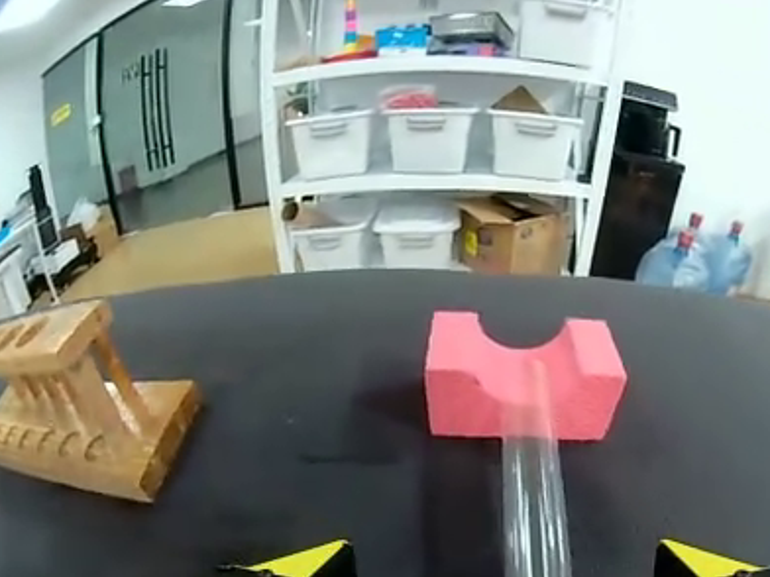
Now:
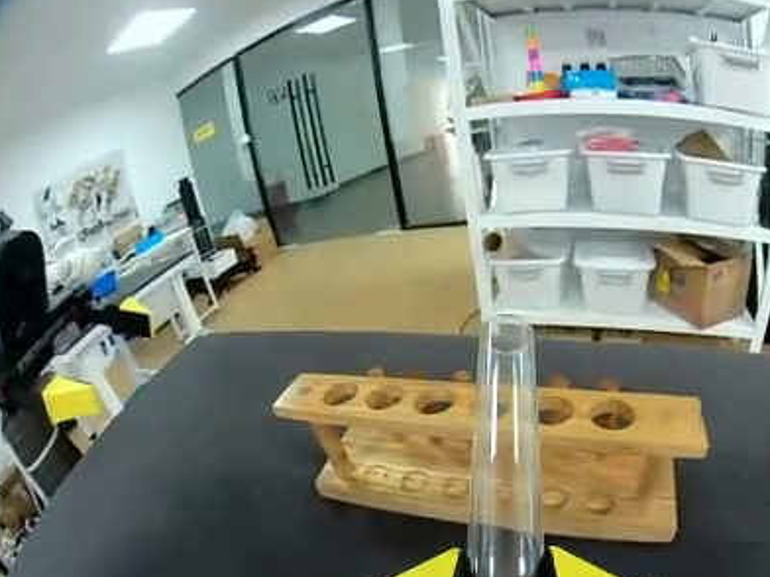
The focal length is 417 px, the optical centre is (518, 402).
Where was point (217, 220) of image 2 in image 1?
[64, 210]
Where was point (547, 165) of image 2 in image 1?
[346, 127]
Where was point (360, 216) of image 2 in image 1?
[200, 199]
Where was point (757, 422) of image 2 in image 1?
[354, 349]
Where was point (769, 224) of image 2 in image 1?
[586, 178]
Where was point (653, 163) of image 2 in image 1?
[455, 119]
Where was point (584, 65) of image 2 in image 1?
[409, 26]
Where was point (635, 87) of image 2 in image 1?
[454, 45]
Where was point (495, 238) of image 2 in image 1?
[293, 207]
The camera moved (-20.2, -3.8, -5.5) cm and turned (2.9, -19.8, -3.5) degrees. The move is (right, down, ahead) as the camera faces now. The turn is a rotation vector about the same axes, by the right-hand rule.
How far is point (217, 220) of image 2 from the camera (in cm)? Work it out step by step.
Match in image 1: (64, 210)
Lens distortion: too large to triangulate
Depth by eye ~ 357.3 cm
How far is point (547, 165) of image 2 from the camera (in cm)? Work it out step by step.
Match in image 1: (346, 127)
Lens distortion: too large to triangulate
Depth by eye ~ 124.4 cm
